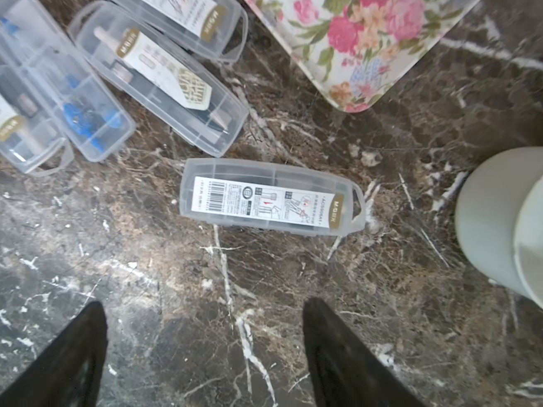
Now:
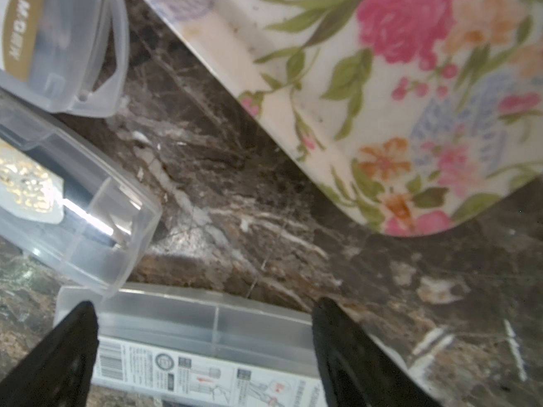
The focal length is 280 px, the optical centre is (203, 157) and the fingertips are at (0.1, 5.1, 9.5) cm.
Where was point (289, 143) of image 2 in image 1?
[309, 73]
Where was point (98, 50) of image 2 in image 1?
[229, 37]
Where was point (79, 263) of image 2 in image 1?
[204, 139]
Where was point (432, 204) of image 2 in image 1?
[360, 102]
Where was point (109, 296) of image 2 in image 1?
[218, 159]
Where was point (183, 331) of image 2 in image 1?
[258, 175]
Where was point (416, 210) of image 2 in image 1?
[355, 105]
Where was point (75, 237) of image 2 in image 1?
[205, 124]
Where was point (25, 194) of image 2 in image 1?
[192, 93]
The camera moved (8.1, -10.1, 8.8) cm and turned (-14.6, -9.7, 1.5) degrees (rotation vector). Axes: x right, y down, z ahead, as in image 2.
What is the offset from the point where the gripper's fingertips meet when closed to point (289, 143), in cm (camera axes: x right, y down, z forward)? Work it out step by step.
Match in image 1: (309, 73)
Lens distortion: small, but non-square pixels can throw off triangulation
Estimated depth ≈ 7.5 cm
Right of the camera = (x - centre x) × depth / focal length = (289 - 203) × 7.5 / 280 = 2.3 cm
Down from the camera = (y - centre y) × depth / focal length = (143 - 157) × 7.5 / 280 = -0.4 cm
Offset = (right, down, depth) - fingertips = (2.3, -0.4, 7.5) - (0.1, 5.1, 9.5) = (2.2, -5.5, -2.0) cm
Between the fingers? no
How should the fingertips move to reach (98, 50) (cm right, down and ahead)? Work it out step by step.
Match in image 1: (229, 37)
Lens distortion: small
Without the rotation = (229, 37) rotated by (14.6, 9.7, -1.5) degrees = (282, -68)
Disparity in x = 282 - 98 = 184 px
Pixels from centre = 282 - 203 = 79 px
Depth = (focal length × move right - pixels from centre × move ahead) / disparity = (280 × 8.1 - 79 × 8.8) / 184 = (2268 - 695.2) / 184 = 1572.8 / 184 = 8.5 cm
Right of the camera ≈ -3.3 cm
Down from the camera ≈ -3.1 cm
Offset = (right, down, depth) - fingertips = (-3.3, -3.1, 8.5) - (0.1, 5.1, 9.5) = (-3.4, -8.2, -1.0) cm
Between the fingers? no
